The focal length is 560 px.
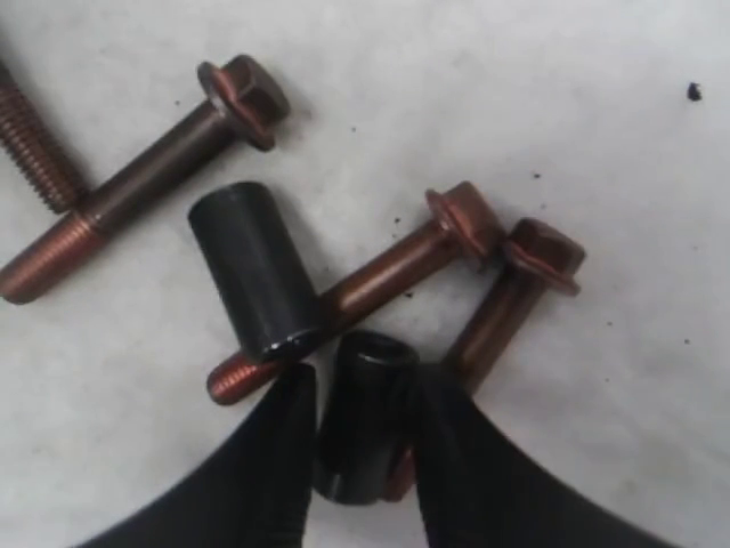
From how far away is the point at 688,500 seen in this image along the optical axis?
0.134 metres

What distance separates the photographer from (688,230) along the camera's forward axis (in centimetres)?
12.0

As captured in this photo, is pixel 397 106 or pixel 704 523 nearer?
pixel 397 106

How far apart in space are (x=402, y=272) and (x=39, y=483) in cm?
9.9

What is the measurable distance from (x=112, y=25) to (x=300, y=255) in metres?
0.058

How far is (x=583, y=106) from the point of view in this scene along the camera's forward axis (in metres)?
0.114

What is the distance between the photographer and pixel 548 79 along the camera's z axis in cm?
11.3

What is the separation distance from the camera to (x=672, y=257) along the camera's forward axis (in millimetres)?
121

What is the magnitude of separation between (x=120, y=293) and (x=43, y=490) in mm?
53

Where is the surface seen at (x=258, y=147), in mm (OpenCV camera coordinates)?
(-21, -20, 109)

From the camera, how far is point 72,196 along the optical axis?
0.367 feet

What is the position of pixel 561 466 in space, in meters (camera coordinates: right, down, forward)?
(0.046, 0.051, 0.131)

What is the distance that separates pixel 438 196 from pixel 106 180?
0.225ft

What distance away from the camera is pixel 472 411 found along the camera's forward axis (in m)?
0.094

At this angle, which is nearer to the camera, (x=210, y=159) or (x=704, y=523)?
(x=210, y=159)

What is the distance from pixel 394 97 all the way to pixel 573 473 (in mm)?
95

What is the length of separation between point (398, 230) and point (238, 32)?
51 mm

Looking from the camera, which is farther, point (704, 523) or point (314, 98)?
point (704, 523)

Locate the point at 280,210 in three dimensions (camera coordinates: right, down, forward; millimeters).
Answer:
(-18, -8, 118)

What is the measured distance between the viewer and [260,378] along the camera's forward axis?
120 mm

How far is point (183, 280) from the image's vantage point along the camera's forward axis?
0.122m
